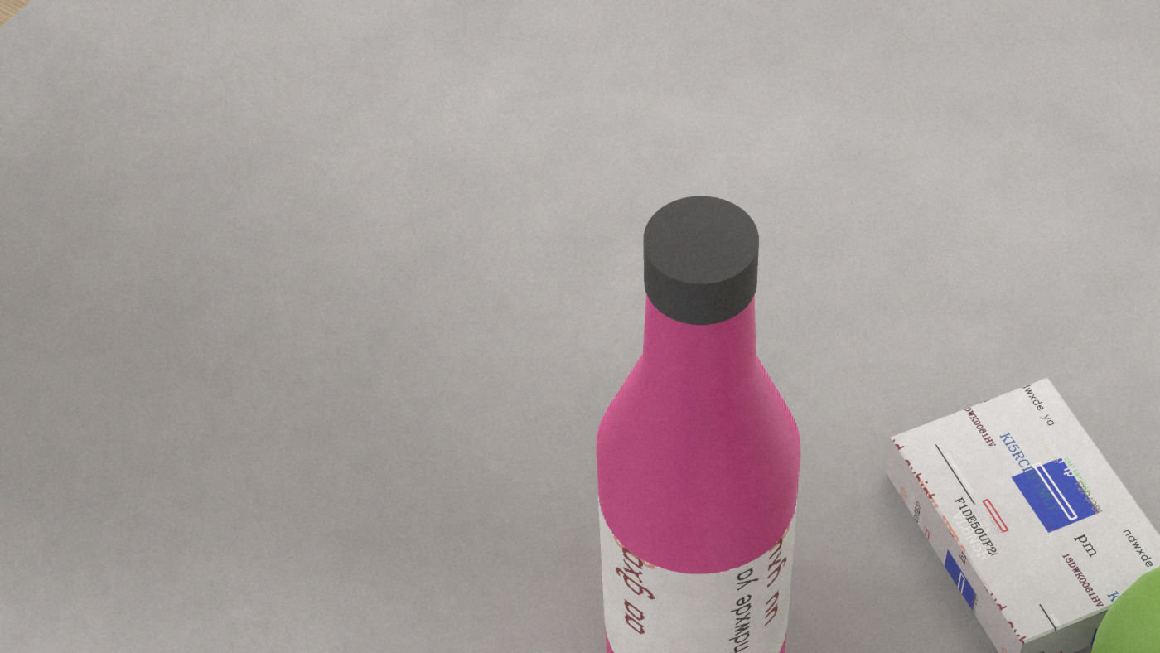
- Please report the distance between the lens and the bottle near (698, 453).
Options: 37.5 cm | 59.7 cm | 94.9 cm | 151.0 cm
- 59.7 cm
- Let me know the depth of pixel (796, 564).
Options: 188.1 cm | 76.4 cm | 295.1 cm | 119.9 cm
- 76.4 cm
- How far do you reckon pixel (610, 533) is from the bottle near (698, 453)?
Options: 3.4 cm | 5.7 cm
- 5.7 cm
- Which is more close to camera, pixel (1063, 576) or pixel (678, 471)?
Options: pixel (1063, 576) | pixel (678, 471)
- pixel (678, 471)
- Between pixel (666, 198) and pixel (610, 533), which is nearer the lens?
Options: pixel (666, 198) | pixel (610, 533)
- pixel (610, 533)
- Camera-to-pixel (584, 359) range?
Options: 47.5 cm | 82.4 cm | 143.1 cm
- 82.4 cm
